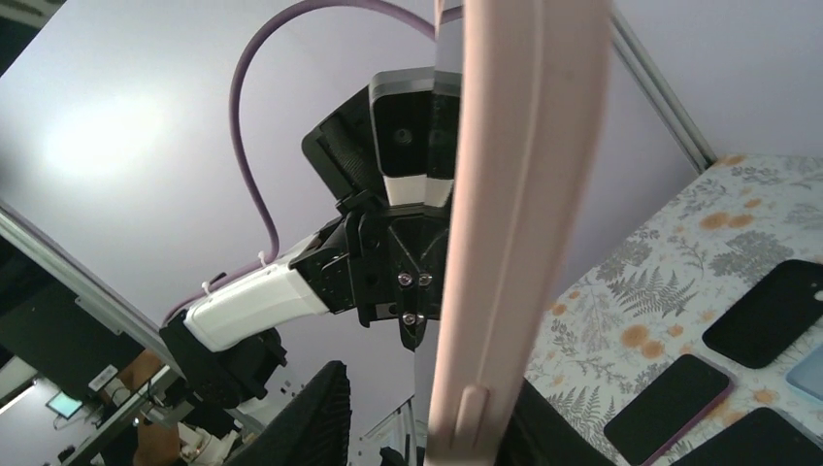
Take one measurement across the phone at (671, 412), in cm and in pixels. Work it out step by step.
Real size ≈ 6.6 cm
Edge pixels: (648, 386), (687, 430)
Size in pixels = √((687 − 648)² + (430 − 386)²) = 59 px
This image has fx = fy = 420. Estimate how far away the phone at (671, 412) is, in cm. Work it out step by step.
Depth = focal length × real size ÷ size in pixels = 420 × 6.6 ÷ 59 = 47.0 cm
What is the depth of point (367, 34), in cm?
71.6
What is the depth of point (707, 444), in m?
0.42
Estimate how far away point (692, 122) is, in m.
0.78
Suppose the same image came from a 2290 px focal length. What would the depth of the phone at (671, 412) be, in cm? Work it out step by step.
Depth = focal length × real size ÷ size in pixels = 2290 × 6.6 ÷ 59 = 256.2 cm
